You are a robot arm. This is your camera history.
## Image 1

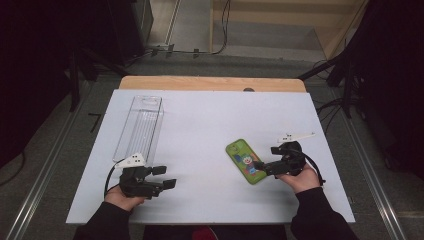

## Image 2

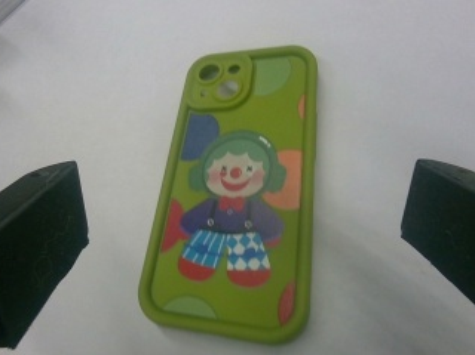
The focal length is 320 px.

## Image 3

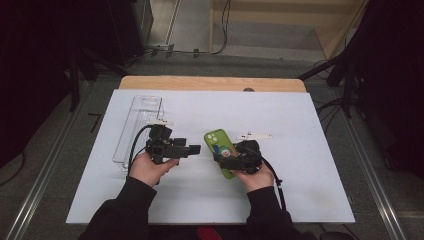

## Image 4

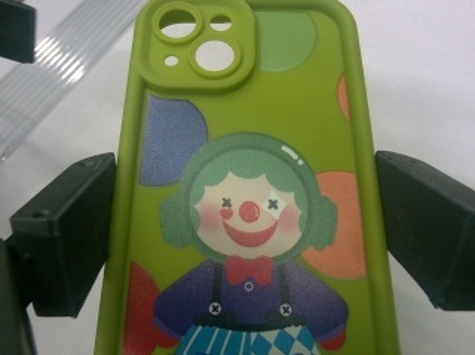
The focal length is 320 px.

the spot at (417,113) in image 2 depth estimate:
6.3 inches.
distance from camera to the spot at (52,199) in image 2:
2.8 inches.
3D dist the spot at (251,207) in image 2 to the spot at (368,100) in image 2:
3.3 inches.
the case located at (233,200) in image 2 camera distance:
6.0 inches.
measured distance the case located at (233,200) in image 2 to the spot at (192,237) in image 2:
1.0 inches.
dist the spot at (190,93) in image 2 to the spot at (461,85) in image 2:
5.4 inches.
